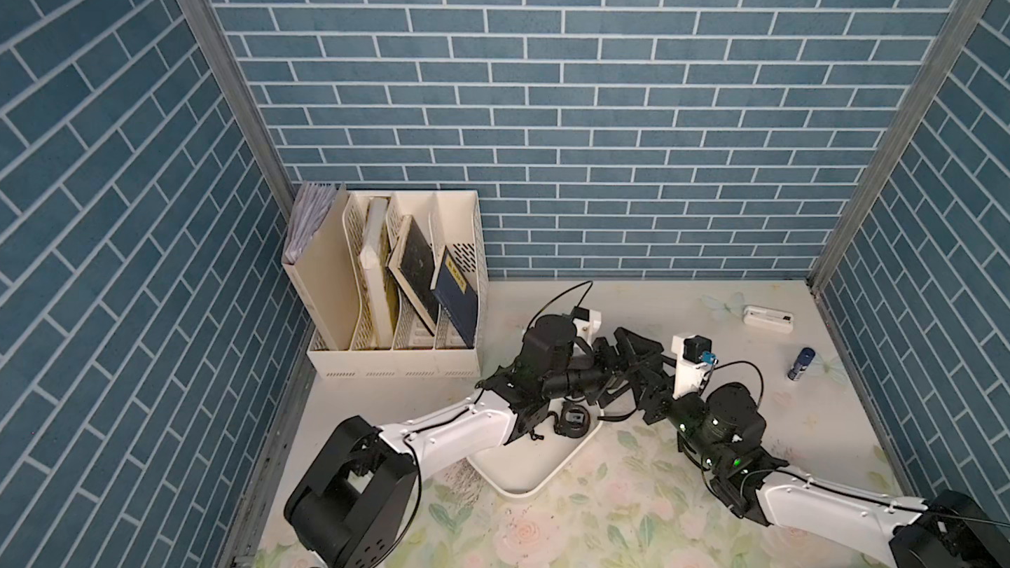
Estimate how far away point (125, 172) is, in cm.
67.8
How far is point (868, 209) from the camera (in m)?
1.082
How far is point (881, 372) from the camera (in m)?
1.052
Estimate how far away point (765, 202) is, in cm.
111.0
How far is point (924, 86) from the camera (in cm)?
89.1
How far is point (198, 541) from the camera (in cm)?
82.1
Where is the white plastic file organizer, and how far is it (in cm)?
(420, 268), 104.4 cm
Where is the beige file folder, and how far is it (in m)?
(317, 255), 0.878 m
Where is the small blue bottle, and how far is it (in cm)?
(807, 355), 99.2 cm
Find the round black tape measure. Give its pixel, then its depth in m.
(572, 420), 0.958 m
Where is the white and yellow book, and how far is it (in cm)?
(375, 257), 89.6 cm
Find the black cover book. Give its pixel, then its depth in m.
(411, 264), 1.013 m
